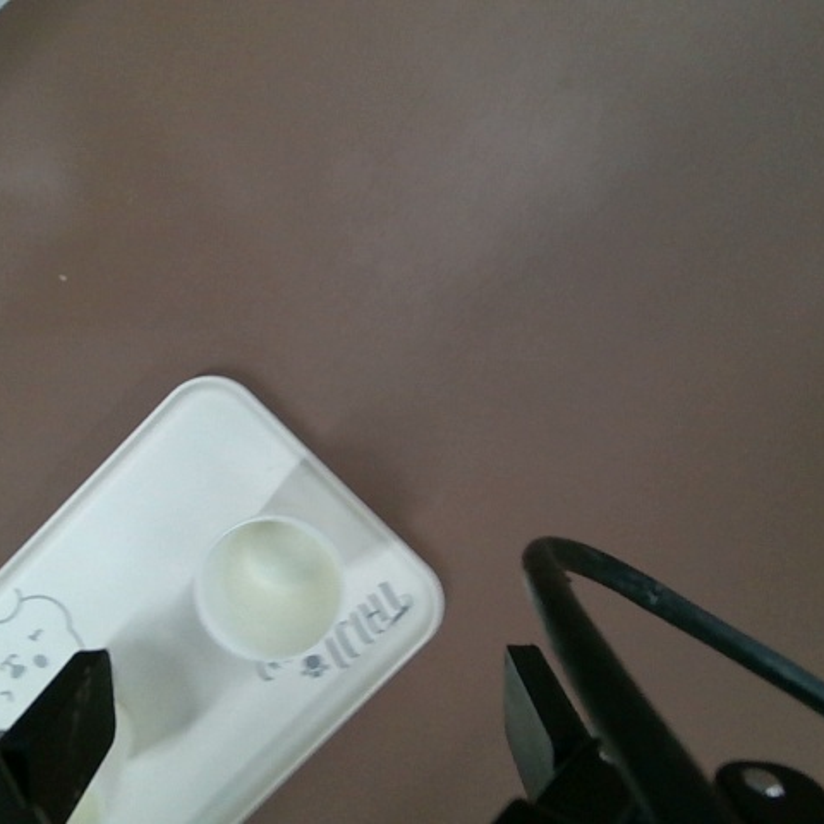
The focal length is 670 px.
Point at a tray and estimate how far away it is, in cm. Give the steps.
Location: (215, 725)
Edges: (43, 527), (291, 769)
Span in pixels = sqrt((291 - 43)^2 + (769 - 527)^2) = 347 px
Real span: about 22.5 cm
Depth = focal length * real span / span in pixels = 670 * 22.5 / 347 = 43.4 cm
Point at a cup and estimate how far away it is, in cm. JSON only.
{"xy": [268, 582], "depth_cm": 41.6}
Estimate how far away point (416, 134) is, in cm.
41.2
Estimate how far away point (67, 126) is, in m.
0.414
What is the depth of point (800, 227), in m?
0.413
